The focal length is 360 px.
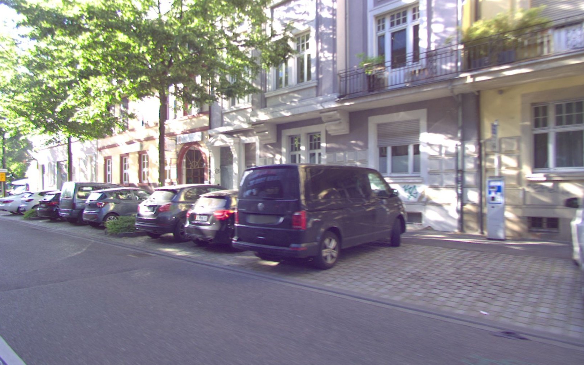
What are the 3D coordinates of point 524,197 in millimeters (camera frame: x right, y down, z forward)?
(6327, 390, 10067)

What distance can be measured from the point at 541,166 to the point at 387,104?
4724 millimetres

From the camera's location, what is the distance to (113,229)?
11599mm

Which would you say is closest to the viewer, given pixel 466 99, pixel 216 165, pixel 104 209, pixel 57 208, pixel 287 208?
pixel 287 208

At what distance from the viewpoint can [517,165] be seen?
10162 mm

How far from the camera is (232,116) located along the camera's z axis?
17883mm

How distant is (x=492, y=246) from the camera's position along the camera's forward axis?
896cm

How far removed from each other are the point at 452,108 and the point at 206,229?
27.0ft

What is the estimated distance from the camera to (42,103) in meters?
16.6

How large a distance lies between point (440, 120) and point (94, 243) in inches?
449

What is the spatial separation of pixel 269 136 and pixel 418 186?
21.8 ft

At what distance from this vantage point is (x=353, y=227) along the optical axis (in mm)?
7223

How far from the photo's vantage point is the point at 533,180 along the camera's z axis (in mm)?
9907

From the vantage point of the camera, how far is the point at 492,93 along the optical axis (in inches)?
419

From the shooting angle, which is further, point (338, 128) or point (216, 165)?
point (216, 165)

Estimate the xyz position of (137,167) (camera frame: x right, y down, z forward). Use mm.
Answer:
(-10450, -989, 24018)

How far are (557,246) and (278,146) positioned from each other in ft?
33.9

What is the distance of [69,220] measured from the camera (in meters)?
15.7

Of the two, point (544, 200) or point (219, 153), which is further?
point (219, 153)

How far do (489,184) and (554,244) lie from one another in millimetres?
2173

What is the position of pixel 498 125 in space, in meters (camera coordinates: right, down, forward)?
(5.60, -1.49, 9.98)

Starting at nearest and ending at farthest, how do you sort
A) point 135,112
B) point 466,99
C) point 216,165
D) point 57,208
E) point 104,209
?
point 466,99 < point 104,209 < point 57,208 < point 216,165 < point 135,112

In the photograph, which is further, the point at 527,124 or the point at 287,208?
the point at 527,124
